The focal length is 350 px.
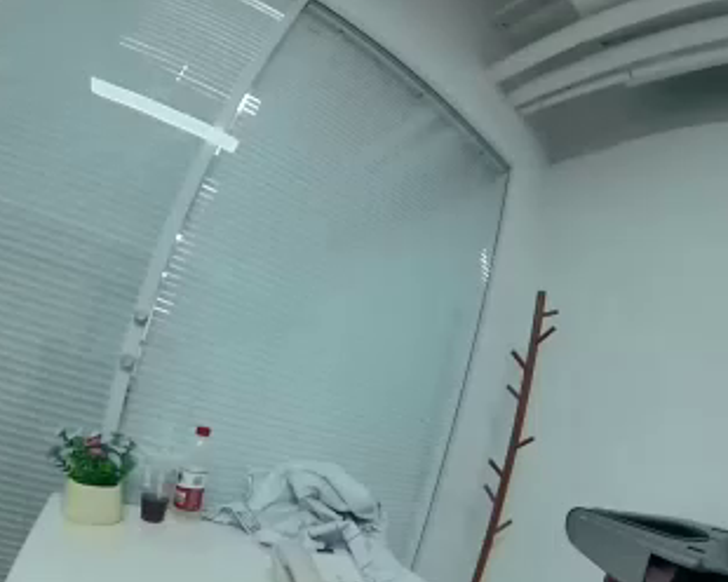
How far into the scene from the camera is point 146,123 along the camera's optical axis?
821 millimetres

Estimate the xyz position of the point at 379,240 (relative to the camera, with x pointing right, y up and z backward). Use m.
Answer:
(0.048, 0.163, -1.176)

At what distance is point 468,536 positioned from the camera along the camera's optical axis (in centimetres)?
120.9

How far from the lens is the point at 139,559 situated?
41.7 centimetres

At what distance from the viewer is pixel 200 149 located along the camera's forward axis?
88.8cm

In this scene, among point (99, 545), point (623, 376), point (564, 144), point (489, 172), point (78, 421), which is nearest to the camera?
point (99, 545)

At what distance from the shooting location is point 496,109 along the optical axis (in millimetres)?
1669

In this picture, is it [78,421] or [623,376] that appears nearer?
[78,421]

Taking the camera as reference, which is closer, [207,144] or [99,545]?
[99,545]

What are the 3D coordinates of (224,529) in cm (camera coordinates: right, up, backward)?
(-33.2, -52.8, -65.1)

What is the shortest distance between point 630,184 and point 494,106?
2.329 feet

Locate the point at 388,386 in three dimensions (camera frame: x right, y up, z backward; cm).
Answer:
(8.1, -30.4, -111.5)

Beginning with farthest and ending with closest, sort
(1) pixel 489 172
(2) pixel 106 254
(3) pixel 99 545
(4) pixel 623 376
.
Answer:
(1) pixel 489 172 → (4) pixel 623 376 → (2) pixel 106 254 → (3) pixel 99 545

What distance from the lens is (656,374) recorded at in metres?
1.014

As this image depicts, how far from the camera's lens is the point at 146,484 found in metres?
0.592

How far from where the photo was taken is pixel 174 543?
1.689 feet

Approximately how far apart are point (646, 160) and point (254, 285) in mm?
1777

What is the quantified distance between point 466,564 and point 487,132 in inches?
74.27

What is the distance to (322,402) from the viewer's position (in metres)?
0.974

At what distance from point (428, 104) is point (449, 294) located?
2.519 feet

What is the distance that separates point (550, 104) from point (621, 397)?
56.82 inches

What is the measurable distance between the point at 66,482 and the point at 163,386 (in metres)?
0.305

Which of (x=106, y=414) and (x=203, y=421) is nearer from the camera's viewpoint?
(x=106, y=414)
